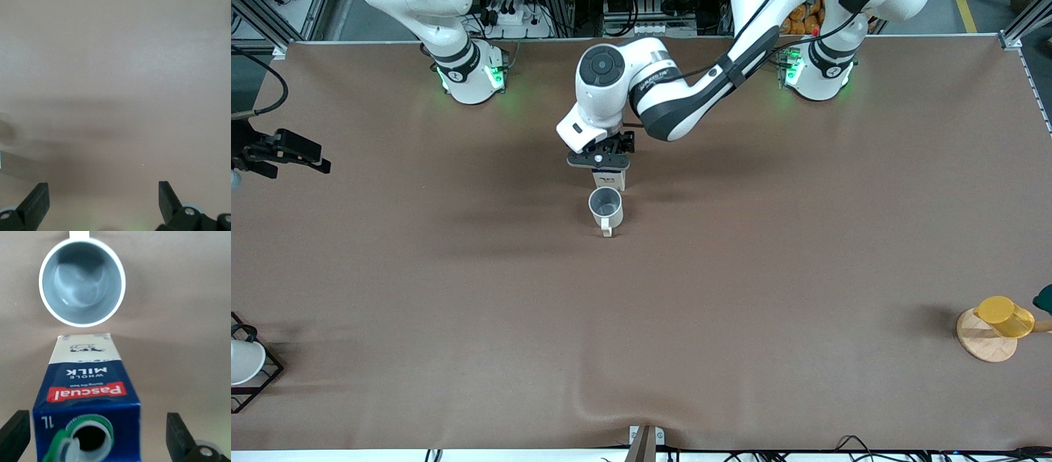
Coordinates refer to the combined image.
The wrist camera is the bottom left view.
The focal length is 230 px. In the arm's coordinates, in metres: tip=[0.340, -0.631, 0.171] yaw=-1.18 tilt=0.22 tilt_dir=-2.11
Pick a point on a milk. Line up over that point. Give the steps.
Milk: at (90, 392)
Where the gripper would land: (98, 424)
Error right in the picture ≈ -0.005 m
Error up in the picture ≈ 0.030 m
Picture right, in the arm's axes = (cos(yaw), sin(yaw)) = (cos(-1.18), sin(-1.18)) = (0.381, -0.925)
Picture up, in the arm's axes = (-sin(yaw), cos(yaw)) = (0.925, 0.381)
Move = error right × picture right + error up × picture up = -0.005 × (0.381, -0.925) + 0.030 × (0.925, 0.381) = (0.026, 0.016) m
New position = tip + move = (0.340, -0.631) + (0.026, 0.016) = (0.366, -0.615) m
Distance to move = √(0.026² + 0.016²) = 0.031 m
Lined up to begin with (within 0.02 m)? 0.031 ≥ 0.02, so no
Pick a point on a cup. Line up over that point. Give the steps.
Cup: at (82, 282)
Where the gripper would land: (98, 424)
Error right in the picture ≈ -0.005 m
Error up in the picture ≈ 0.094 m
Picture right, in the arm's axes = (cos(yaw), sin(yaw)) = (cos(-1.18), sin(-1.18)) = (0.381, -0.925)
Picture up, in the arm's axes = (-sin(yaw), cos(yaw)) = (0.925, 0.381)
Move = error right × picture right + error up × picture up = -0.005 × (0.381, -0.925) + 0.094 × (0.925, 0.381) = (0.085, 0.040) m
New position = tip + move = (0.340, -0.631) + (0.085, 0.040) = (0.425, -0.591) m
Distance to move = √(0.085² + 0.040²) = 0.094 m
Lined up to begin with (within 0.02 m)? 0.094 ≥ 0.02, so no
